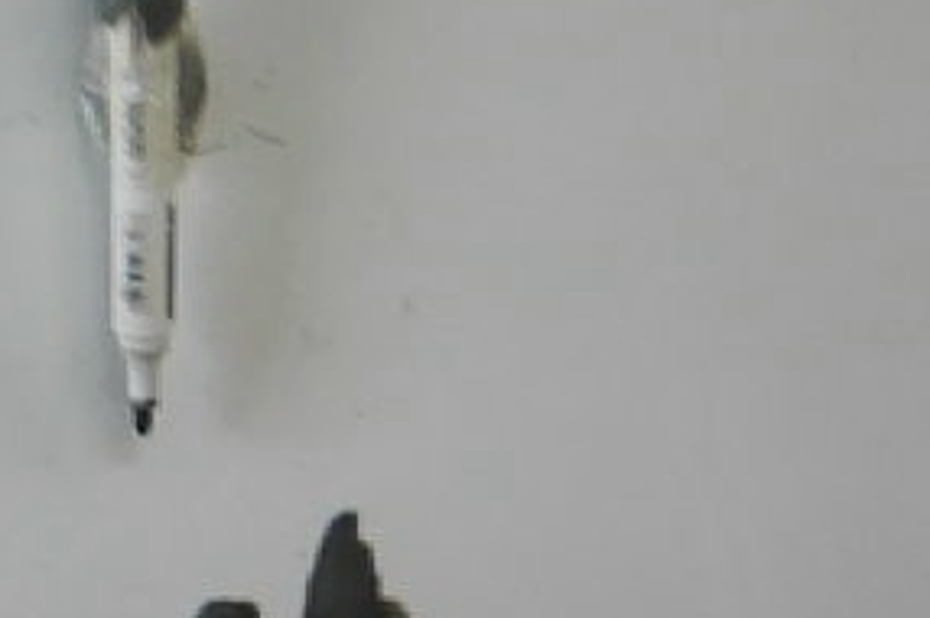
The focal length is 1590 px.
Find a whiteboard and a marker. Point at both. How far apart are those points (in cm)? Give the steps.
Whiteboard: pixel (772, 245), depth ~ 40.8 cm
Marker: pixel (144, 63), depth ~ 35.9 cm
Offset in the image plane ~ 16.0 cm
Depth offset = 40.8 - 35.9 = 4.9 cm
Straight-line distance = sqrt(offset in the image plane**2 + depth offset**2) = sqrt(16.0**2 + 4.9**2) = 16.7 cm
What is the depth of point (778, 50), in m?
0.40
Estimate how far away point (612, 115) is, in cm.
39.7
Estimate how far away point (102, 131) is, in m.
0.38
